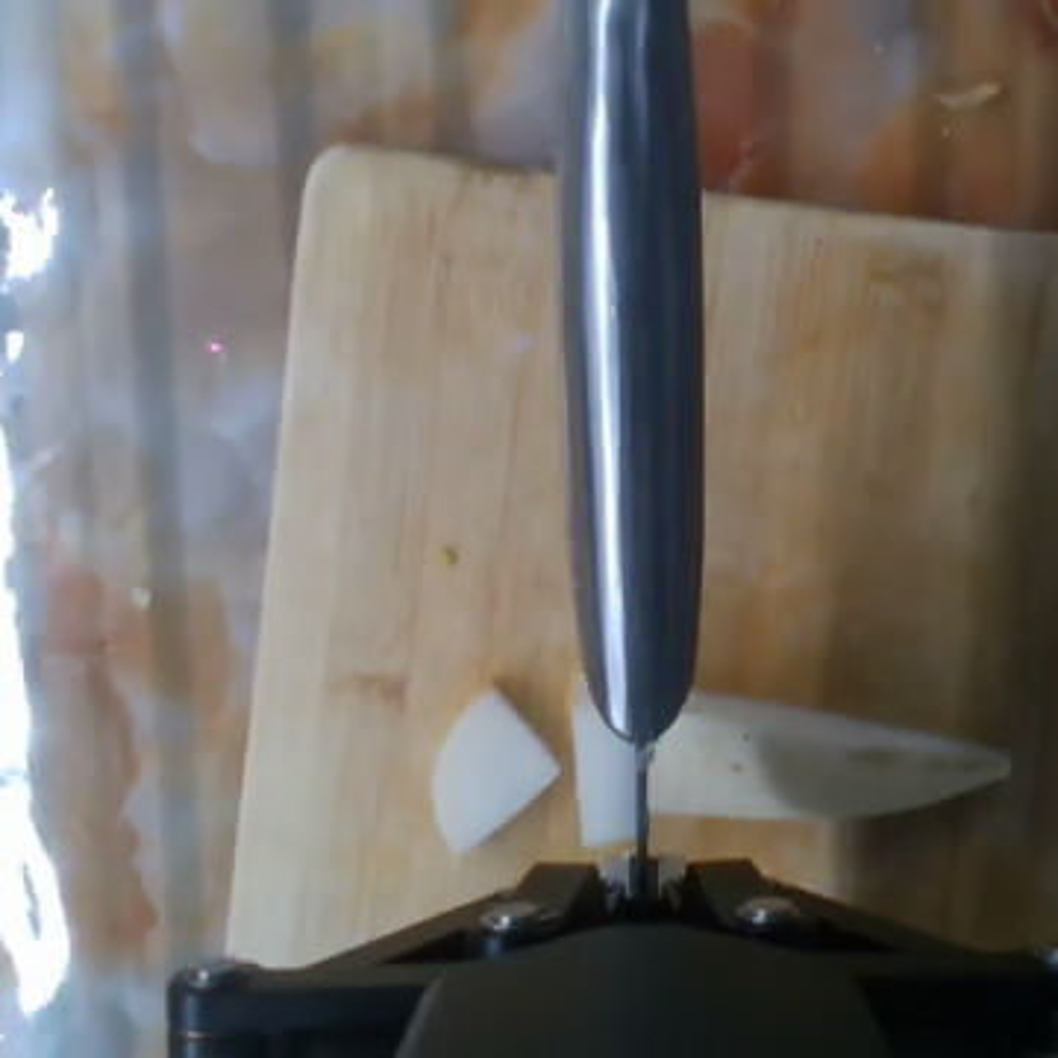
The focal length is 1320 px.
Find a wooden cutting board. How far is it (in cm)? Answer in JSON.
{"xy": [1009, 468], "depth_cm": 31.9}
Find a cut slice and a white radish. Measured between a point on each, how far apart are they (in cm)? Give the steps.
Cut slice: pixel (489, 771), depth ≈ 32.8 cm
White radish: pixel (821, 768), depth ≈ 31.4 cm
Gap in the image plane ≈ 8.1 cm
Depth gap = 32.8 - 31.4 = 1.4 cm
Distance = √(gap in the image plane² + depth gap²) = √(8.1² + 1.4²) = 8.2 cm
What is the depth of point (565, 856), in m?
0.34
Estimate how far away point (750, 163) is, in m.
0.33
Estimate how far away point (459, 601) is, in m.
0.33
